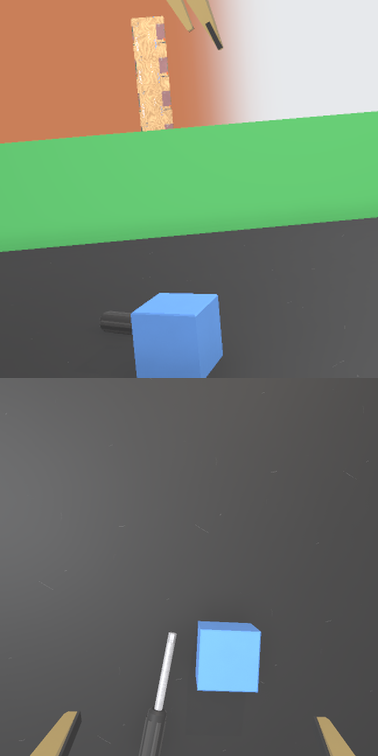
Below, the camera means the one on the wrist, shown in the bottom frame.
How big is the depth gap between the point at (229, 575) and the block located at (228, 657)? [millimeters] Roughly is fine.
58

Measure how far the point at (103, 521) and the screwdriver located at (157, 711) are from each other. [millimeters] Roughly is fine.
208

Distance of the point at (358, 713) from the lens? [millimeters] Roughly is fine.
413

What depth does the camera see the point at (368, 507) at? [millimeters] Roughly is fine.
413

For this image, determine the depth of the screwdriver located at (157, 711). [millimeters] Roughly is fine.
392

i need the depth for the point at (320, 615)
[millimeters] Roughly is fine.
412

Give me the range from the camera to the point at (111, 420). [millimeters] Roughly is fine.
409

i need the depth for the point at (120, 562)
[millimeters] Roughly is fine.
409

